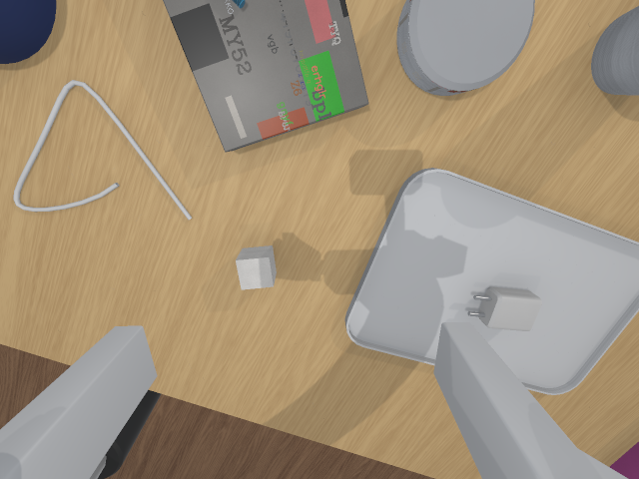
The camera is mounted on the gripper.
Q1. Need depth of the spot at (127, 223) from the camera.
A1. 25.8cm.

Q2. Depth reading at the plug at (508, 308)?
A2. 27.7cm.

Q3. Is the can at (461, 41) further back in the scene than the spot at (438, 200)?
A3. No.

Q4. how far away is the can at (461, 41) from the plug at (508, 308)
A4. 23.3cm.

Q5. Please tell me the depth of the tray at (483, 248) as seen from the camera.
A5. 28.1cm.

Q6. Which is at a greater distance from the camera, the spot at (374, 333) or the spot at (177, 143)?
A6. The spot at (374, 333).

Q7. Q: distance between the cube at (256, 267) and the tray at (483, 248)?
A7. 21.7cm.

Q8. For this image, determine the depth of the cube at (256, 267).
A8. 24.8cm.

